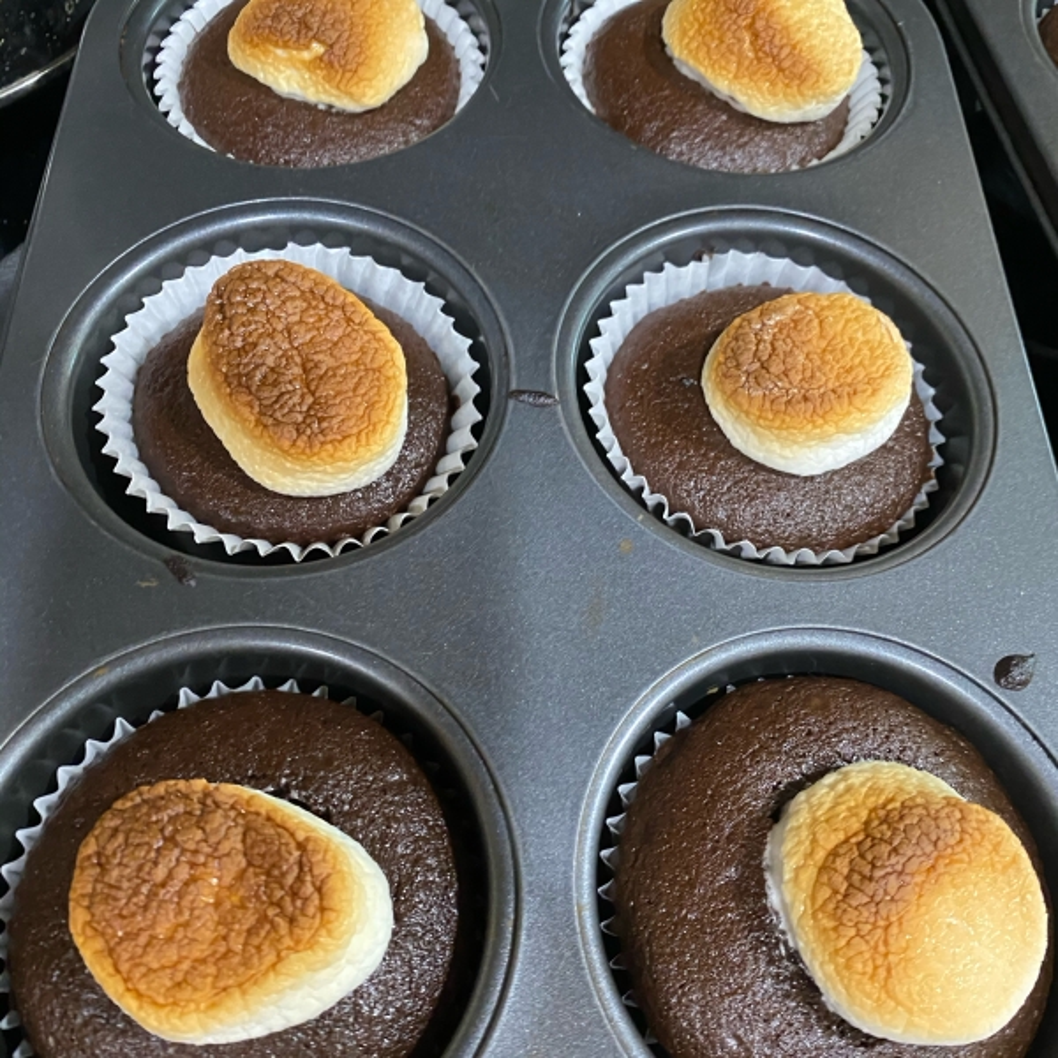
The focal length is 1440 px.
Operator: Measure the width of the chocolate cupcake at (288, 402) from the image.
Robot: 59 millimeters
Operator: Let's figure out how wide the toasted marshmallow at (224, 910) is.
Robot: Maybe 41 millimeters.
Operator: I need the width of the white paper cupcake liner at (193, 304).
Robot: The white paper cupcake liner at (193, 304): about 62 millimeters.
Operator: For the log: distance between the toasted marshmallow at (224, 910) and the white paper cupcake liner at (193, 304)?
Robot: The distance is about 106 millimeters.
